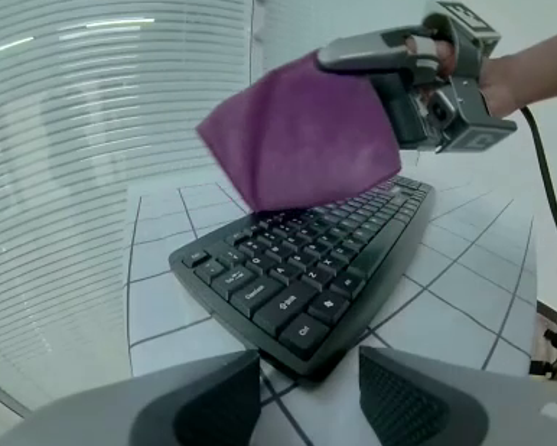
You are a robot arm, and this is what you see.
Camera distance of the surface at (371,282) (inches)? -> 5.3in
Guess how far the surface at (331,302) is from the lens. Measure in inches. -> 4.7in
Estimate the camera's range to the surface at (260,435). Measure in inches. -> 2.8in
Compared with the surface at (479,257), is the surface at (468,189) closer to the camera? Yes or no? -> no
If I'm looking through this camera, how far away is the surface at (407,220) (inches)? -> 8.8in
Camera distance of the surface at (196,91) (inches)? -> 18.9in
